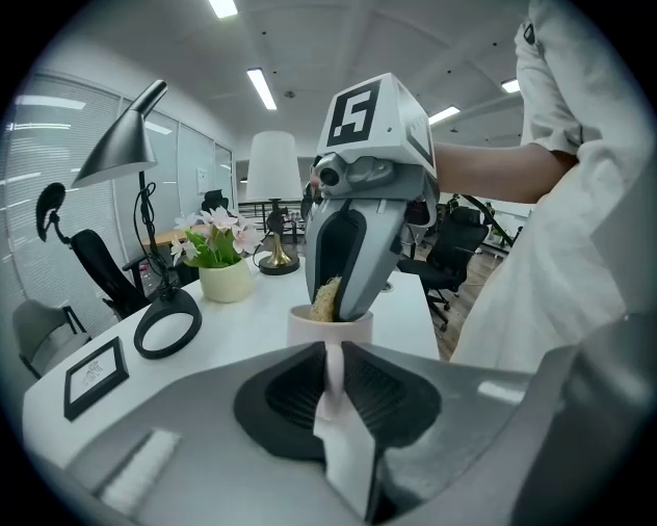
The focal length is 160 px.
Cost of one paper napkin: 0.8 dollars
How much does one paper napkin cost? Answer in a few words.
0.8 dollars
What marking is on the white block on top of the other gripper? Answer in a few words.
A black-and-white square marker
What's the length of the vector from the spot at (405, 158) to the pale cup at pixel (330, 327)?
133 millimeters
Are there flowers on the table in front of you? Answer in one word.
Yes
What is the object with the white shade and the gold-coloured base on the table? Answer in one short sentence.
It is a table lamp.
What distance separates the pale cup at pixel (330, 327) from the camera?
116 millimeters
